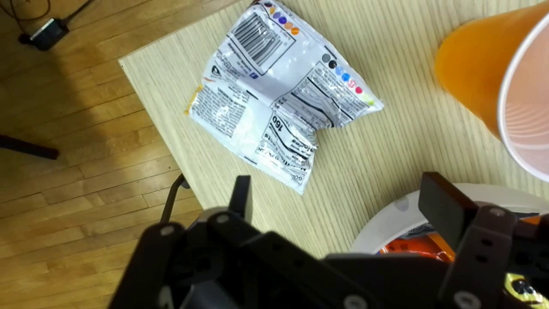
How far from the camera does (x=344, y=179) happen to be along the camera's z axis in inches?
11.37

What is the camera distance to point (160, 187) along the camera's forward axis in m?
1.155

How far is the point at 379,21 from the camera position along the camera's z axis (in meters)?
0.238

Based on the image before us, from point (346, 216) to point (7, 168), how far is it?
1.396 meters

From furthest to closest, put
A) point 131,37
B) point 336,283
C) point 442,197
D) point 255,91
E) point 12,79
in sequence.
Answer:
point 12,79 → point 131,37 → point 255,91 → point 442,197 → point 336,283

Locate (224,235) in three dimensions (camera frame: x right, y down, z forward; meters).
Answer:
(-0.017, 0.028, 0.102)

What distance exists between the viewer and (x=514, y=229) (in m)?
0.107

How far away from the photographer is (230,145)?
26.1 cm

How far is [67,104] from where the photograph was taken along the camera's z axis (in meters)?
1.062

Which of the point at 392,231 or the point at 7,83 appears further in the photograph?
the point at 7,83

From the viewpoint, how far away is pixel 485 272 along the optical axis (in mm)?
77

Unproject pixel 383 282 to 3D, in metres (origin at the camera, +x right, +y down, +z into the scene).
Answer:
(0.028, 0.035, 0.084)

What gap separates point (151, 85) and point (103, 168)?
1.028m

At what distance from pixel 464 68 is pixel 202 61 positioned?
0.623 ft

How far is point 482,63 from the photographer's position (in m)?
0.163

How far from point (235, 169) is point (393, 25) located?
0.179 meters

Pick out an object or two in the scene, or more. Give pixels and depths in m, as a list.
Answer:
- bowl (392, 218): 0.225 m
- table (390, 141): 0.272 m
- white packet (274, 92): 0.217 m

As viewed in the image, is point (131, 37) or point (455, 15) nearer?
point (455, 15)
